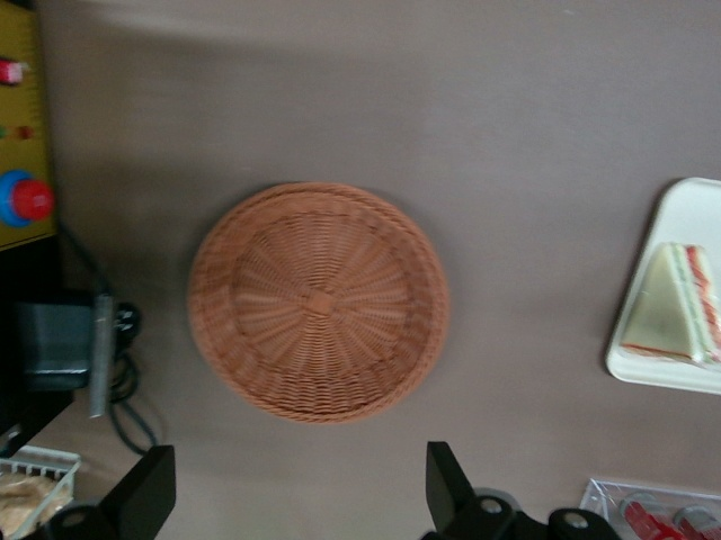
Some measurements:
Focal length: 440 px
[request] Compare the depth of the spot at (255, 151) and the spot at (224, 459). Which is farther?
A. the spot at (255, 151) B. the spot at (224, 459)
[reply] B
[request] At what distance from the camera does the basket near (320, 302) appear?
A. 0.30 m B. 0.53 m
[reply] B
[request] From the viewpoint of this shot, is the spot at (655, 169) under 0.3 m away?
A. No B. Yes
[reply] A
[request] Tell me if the spot at (224, 110) is nearer to the camera than 0.8 m.
A. Yes B. No
[reply] A
[request] what's the real distance the basket near (320, 302) to the sandwich near (676, 308)
A. 0.70 m B. 0.42 m C. 0.25 m D. 0.15 m
[reply] B
[request] If you measured straight from the spot at (224, 110) to the spot at (224, 459) with a ruler, what would you get?
A. 0.47 m B. 0.24 m
[reply] A
[request] Give me the difference in range between the spot at (685, 365) and the spot at (39, 205), the first being farther.
A. 0.08 m B. 0.12 m
[reply] B
[request] What is the distance between the camera and the sandwich near (676, 308)?
A. 0.96 m B. 0.26 m C. 0.50 m D. 0.14 m
[reply] C
